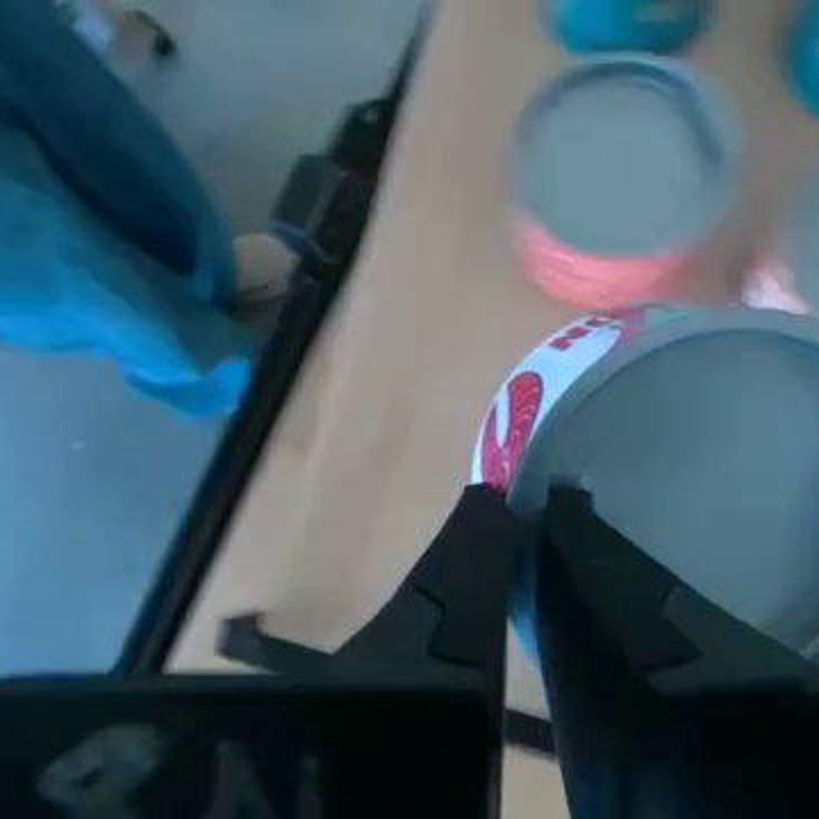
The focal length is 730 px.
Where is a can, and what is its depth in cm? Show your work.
Pixel: (624, 151)
Edge pixels: (515, 183), (733, 183)
Size in the image = 733 − 515 = 218 px
Real size ≈ 7.8 cm
Distance = focal length × real size / size in the image = 730 × 7.8 / 218 = 26.1 cm
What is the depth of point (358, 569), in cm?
40.4
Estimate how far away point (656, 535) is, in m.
0.112
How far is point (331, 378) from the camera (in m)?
0.426
